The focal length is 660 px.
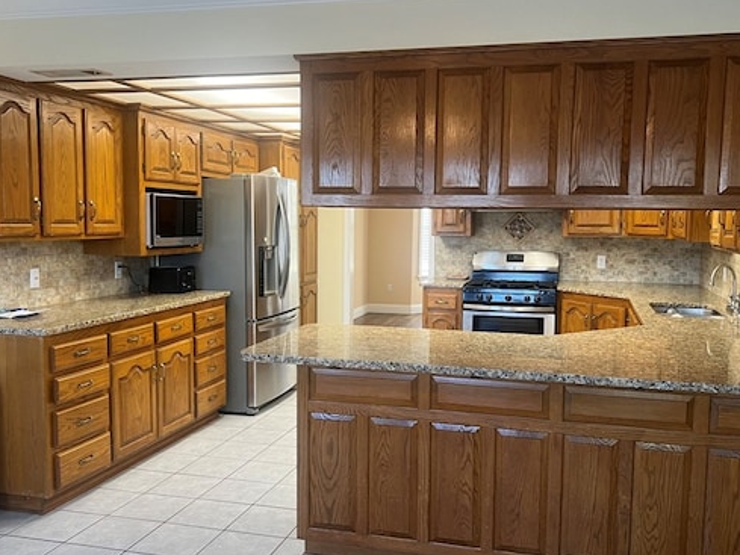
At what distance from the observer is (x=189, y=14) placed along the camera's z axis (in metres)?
3.01

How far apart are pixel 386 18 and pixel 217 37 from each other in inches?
30.3

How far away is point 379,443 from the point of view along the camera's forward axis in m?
2.85

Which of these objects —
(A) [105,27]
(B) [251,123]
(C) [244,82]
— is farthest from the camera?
(B) [251,123]

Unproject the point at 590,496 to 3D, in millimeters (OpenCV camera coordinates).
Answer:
(887, 881, 2625)

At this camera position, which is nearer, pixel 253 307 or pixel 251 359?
pixel 251 359

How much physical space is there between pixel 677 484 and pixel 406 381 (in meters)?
1.13

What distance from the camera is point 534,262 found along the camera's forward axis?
5.75 m

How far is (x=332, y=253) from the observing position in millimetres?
7316

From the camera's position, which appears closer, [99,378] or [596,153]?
[596,153]

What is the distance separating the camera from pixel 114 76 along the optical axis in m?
3.40

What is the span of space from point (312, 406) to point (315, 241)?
375 centimetres

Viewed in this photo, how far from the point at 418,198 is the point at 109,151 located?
7.96 feet

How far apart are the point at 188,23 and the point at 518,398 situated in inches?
86.2

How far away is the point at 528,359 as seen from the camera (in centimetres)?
274

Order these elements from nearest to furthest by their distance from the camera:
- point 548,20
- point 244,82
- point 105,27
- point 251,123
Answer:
point 548,20
point 105,27
point 244,82
point 251,123

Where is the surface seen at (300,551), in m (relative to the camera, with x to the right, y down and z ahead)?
(-0.32, 1.26, 3.05)

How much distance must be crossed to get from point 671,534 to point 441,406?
1.02 m

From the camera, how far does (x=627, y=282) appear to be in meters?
5.53

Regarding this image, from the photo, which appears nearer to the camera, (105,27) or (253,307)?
(105,27)

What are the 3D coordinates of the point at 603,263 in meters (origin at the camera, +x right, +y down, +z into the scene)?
(2.01, -0.12, 5.66)

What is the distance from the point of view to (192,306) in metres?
4.71

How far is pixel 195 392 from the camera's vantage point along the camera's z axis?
15.6 ft
